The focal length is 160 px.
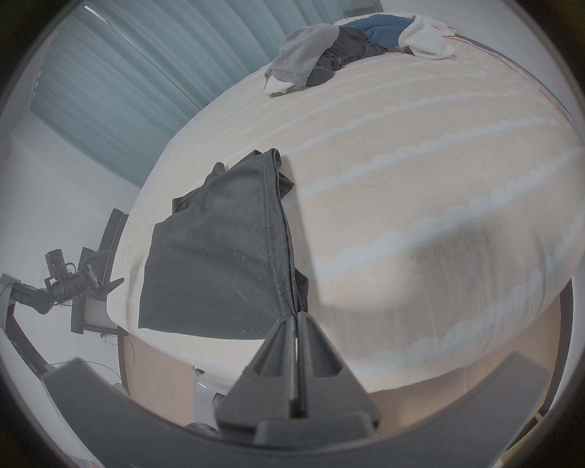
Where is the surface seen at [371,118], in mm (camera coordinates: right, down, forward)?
(98, -143, 154)

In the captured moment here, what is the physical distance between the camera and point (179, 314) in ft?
0.491

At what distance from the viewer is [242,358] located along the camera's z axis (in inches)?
4.58

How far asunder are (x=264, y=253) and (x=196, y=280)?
9.0 centimetres

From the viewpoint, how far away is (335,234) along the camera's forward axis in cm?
12.4

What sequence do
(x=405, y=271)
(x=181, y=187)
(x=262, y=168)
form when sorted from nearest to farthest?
(x=405, y=271) → (x=262, y=168) → (x=181, y=187)

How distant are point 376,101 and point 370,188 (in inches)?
6.19

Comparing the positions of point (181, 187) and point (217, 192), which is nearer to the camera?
point (217, 192)

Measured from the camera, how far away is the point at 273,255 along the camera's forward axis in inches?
4.77

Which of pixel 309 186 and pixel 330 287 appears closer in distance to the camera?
pixel 330 287

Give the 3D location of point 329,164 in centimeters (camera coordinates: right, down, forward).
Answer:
(3.9, -7.3, 15.5)

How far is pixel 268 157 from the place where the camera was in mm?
156

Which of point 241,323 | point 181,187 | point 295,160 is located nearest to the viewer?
point 241,323

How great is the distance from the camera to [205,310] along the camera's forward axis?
0.448 ft

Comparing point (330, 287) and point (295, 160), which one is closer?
point (330, 287)

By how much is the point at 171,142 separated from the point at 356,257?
60.58 inches

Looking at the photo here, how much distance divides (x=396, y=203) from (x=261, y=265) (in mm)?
119

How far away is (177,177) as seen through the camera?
388 millimetres

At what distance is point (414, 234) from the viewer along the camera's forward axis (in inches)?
3.77

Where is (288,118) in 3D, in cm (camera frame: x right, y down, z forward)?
(-0.6, -19.5, 23.0)

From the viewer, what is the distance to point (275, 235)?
0.413 feet

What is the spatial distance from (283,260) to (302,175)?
9.7cm

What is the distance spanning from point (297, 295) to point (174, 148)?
1.026 meters
